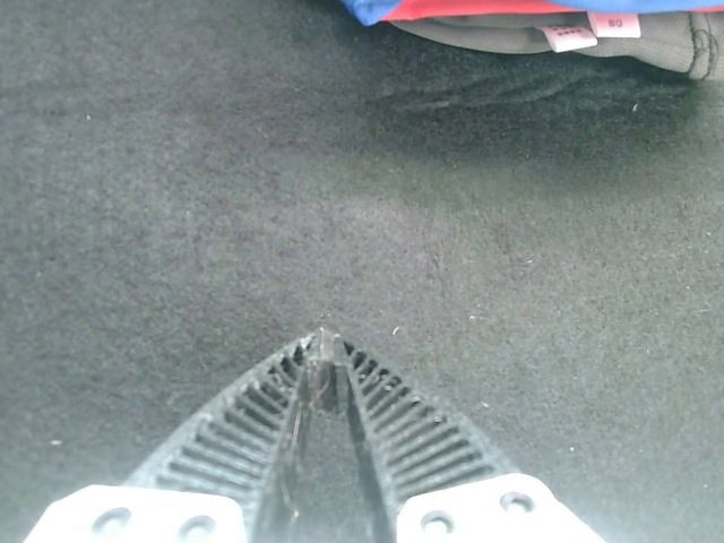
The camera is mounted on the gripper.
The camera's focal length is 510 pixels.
Q: i need the depth for the spot at x=60, y=517
Answer in cm.
A: Approx. 7.1 cm
Q: Depth to the spot at x=80, y=275, please. Answer in cm.
A: Approx. 14.4 cm
Q: What's the camera's distance to the spot at x=324, y=34 in cm?
A: Approx. 17.8 cm
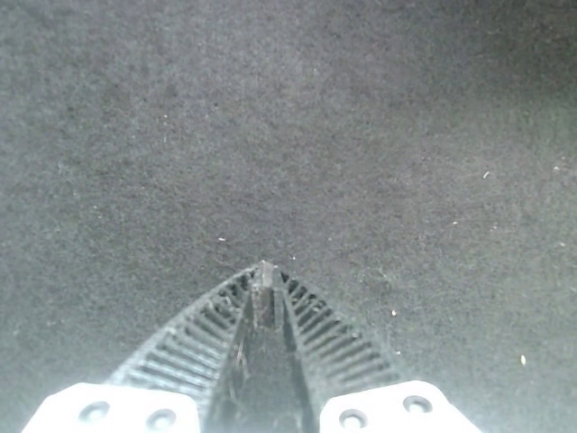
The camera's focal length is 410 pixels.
Q: i need the depth for the spot at x=152, y=115
Answer in cm.
A: Approx. 15.1 cm
Q: Depth to the spot at x=139, y=201, please. Answer in cm.
A: Approx. 14.8 cm
Q: What's the camera's distance to the spot at x=87, y=31 in cm?
A: Approx. 15.7 cm
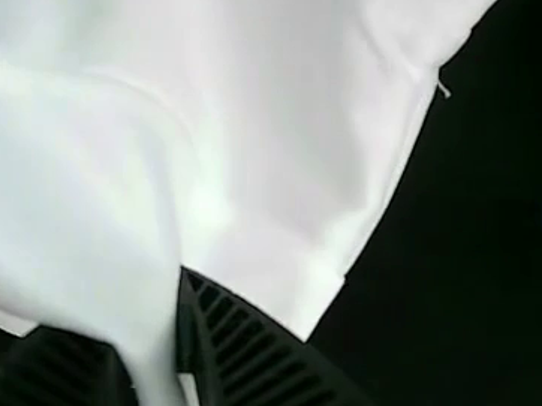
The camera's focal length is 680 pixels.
Q: i need the depth for the spot at x=405, y=216
Answer in cm.
A: Approx. 22.5 cm
Q: Depth to the spot at x=473, y=59, please. Answer in cm.
A: Approx. 20.5 cm
Q: What's the camera's distance to the spot at x=488, y=104 in cm?
A: Approx. 21.2 cm
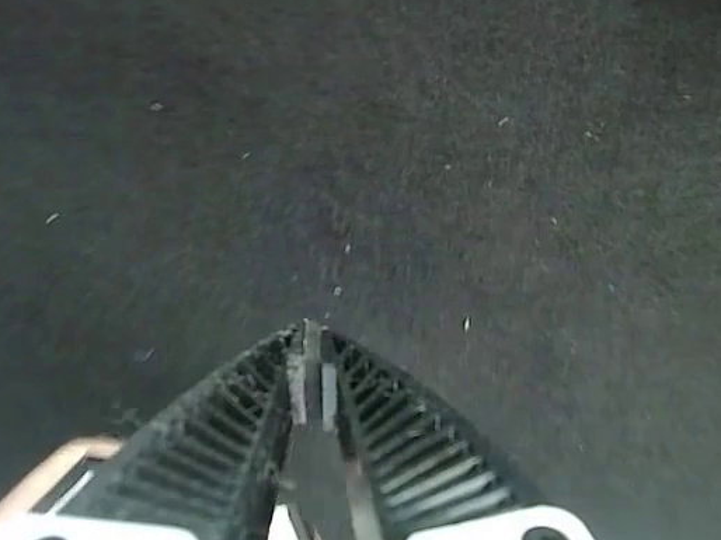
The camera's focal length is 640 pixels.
Q: i need the depth for the spot at x=713, y=32
Answer in cm.
A: Approx. 17.5 cm
Q: Depth to the spot at x=32, y=205, please. Answer in cm.
A: Approx. 16.9 cm
Q: What's the camera's distance to the spot at x=31, y=358 in cm?
A: Approx. 18.4 cm
